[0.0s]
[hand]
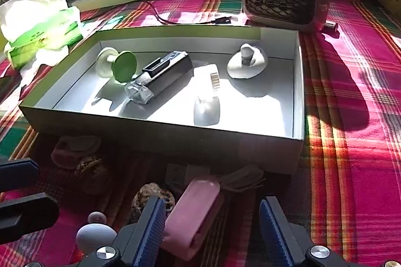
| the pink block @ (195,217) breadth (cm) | 2.2 |
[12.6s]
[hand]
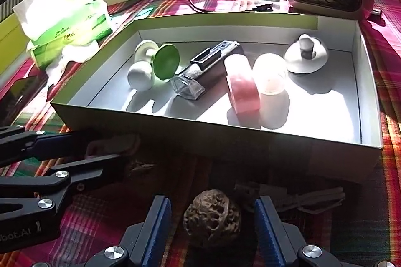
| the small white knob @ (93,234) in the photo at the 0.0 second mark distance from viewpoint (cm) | 12.4 |
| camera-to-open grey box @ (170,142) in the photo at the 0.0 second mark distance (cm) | 16.6 |
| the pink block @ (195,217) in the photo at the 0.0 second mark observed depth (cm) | 12.8 |
